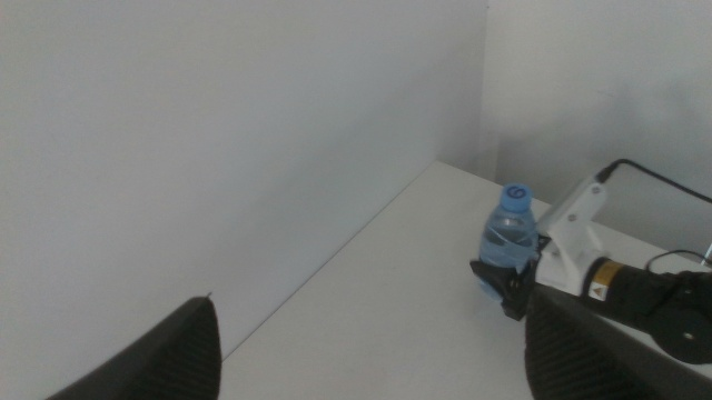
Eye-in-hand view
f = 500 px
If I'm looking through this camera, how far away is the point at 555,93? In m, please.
Approx. 0.809 meters.

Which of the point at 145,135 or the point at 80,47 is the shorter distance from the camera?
The point at 80,47.

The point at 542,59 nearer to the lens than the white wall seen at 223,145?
No.

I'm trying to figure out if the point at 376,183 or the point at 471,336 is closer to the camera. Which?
The point at 471,336.

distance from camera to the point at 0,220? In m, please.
Approx. 0.365 meters.

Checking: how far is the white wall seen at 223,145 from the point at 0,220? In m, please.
Approx. 0.194 meters.

